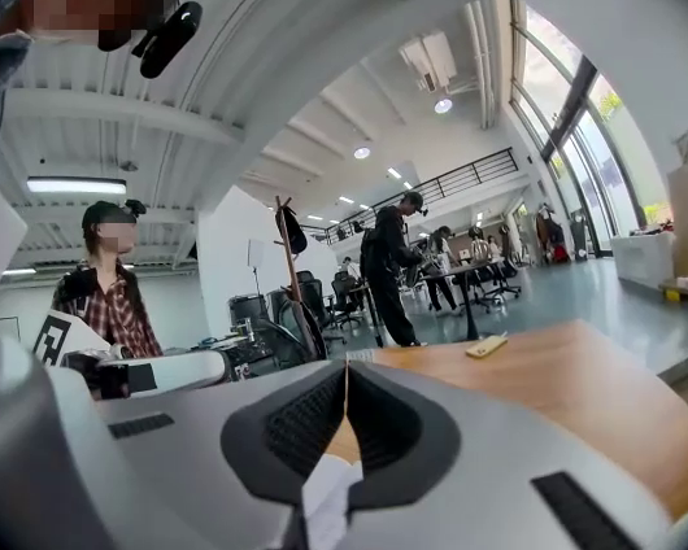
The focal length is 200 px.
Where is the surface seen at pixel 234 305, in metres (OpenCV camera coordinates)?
(-1.718, 0.490, 2.840)

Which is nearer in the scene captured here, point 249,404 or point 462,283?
point 249,404

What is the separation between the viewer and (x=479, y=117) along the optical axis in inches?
148.21

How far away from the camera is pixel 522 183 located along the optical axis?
145.37 inches

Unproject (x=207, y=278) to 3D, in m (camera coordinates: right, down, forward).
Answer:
(-2.119, 0.068, 2.686)

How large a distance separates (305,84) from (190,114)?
3.586ft

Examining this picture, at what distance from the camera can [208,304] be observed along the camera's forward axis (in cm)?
262.6

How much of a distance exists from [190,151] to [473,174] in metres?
6.275

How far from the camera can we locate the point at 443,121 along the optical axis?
4249 mm

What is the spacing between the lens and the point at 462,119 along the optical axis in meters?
4.005

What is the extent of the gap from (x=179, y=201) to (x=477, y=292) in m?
4.800

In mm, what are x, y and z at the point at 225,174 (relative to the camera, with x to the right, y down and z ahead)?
(-1457, -1215, 2011)

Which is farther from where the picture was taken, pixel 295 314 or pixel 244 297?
pixel 244 297

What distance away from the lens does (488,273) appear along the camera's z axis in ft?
7.554

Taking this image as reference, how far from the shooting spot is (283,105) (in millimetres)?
1315

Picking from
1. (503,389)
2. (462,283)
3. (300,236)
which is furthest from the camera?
(462,283)

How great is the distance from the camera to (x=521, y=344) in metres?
0.521

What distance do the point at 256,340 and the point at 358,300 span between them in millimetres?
2677

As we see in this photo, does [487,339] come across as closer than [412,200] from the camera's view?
Yes

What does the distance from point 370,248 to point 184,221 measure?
3.096 meters

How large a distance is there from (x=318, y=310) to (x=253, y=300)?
1.185 m

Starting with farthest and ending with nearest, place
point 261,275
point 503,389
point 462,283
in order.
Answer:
1. point 261,275
2. point 462,283
3. point 503,389

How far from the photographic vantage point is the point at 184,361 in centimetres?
11.6
